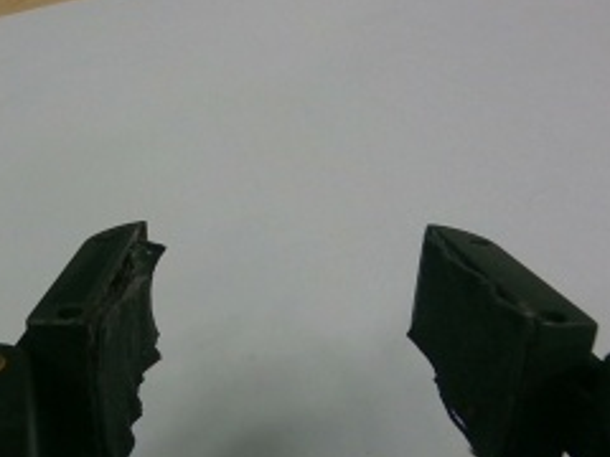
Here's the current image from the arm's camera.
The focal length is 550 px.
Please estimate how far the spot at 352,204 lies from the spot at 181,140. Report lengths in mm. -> 83
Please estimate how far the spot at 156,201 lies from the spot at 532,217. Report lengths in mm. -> 139
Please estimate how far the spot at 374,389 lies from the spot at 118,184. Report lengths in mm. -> 131
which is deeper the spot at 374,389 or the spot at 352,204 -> spot at 352,204
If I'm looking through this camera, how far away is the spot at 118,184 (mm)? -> 221
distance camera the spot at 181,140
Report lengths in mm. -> 241
